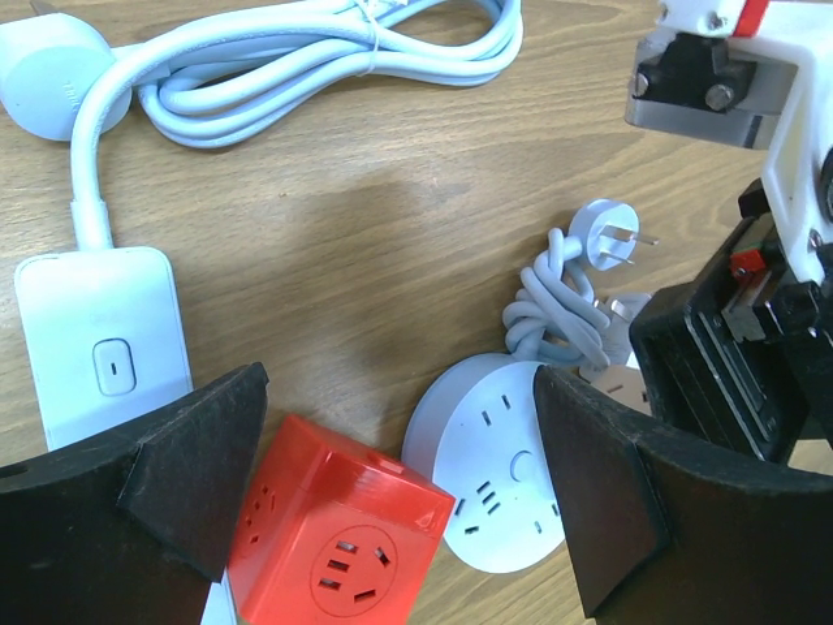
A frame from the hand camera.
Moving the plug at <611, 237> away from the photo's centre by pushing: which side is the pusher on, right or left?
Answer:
Left.
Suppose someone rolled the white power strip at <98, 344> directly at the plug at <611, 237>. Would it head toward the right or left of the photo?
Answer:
Right.
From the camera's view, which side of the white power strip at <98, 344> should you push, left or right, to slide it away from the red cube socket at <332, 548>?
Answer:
Right.
